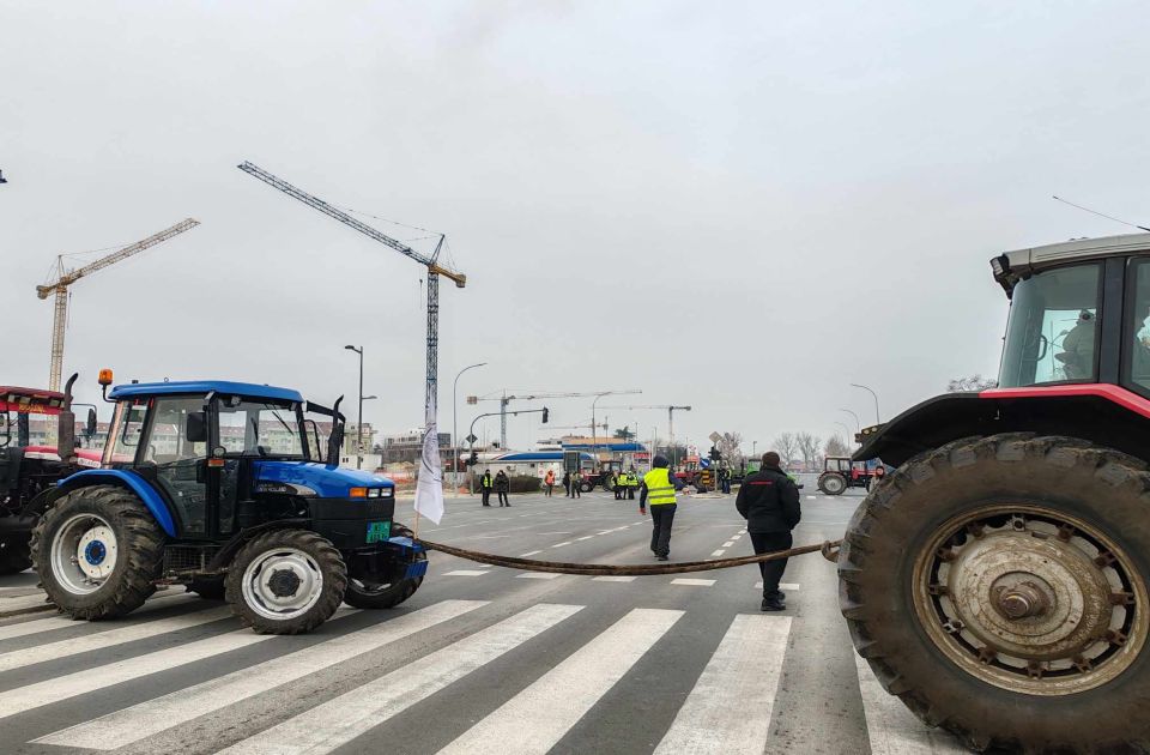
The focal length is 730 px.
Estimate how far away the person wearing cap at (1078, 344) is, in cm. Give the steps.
Edges: (1083, 309), (1079, 379)
Actual size ≈ 36.9 cm
Size in pixels = sqrt((1083 - 1079)^2 + (379 - 309)^2) = 70 px
Depth = focal length * actual size / size in pixels = 730 * 36.9 / 70 = 384.8 cm
